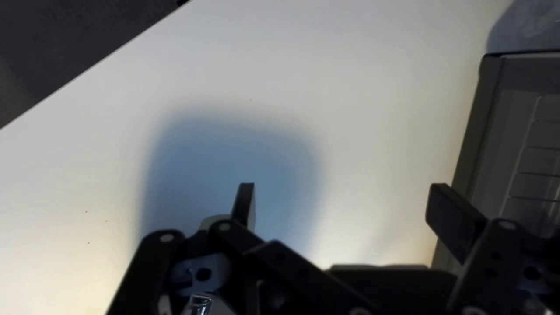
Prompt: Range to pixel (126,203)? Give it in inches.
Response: 15.3

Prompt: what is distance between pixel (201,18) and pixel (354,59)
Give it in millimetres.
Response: 163

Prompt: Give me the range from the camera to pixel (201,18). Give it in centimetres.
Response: 32.7

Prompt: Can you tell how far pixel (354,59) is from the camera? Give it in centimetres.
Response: 33.5

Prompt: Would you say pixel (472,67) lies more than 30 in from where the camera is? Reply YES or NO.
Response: NO

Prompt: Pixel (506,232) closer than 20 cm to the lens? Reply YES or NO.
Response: YES

